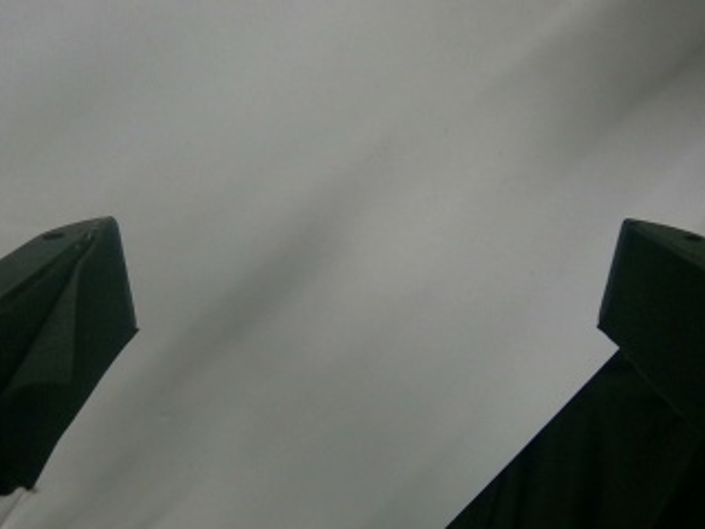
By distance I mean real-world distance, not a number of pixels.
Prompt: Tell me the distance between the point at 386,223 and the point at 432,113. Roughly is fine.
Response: I get 4 centimetres.

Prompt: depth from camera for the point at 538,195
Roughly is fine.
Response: 19 centimetres or so.

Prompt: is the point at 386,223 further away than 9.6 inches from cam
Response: No

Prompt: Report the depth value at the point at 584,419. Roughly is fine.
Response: Around 23 centimetres.

